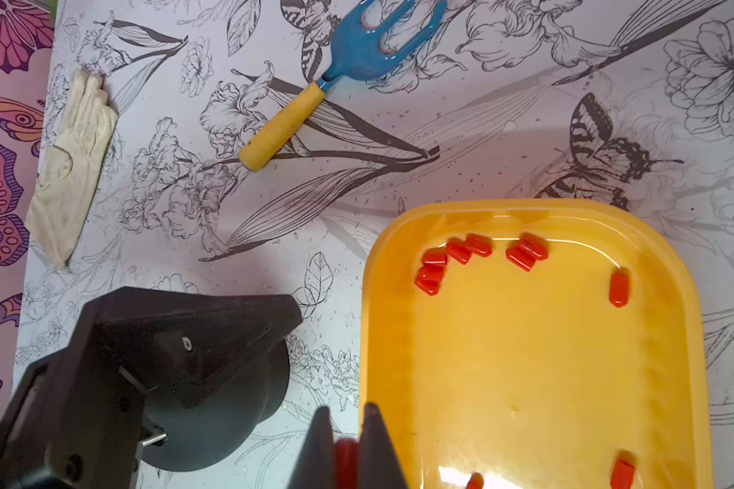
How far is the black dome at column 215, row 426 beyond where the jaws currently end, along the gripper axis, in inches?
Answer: About 4.7 in along the axis.
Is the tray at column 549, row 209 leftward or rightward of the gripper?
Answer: The tray at column 549, row 209? right.
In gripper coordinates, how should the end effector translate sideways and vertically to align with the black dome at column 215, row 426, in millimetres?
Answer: It's 93 mm to the left and 164 mm down in the gripper's frame.
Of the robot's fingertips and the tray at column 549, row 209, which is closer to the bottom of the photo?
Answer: The robot's fingertips are nearer the bottom of the photo than the tray at column 549, row 209.
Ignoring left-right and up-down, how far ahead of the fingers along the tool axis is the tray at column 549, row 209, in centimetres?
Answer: 11.9 cm along the approach axis.
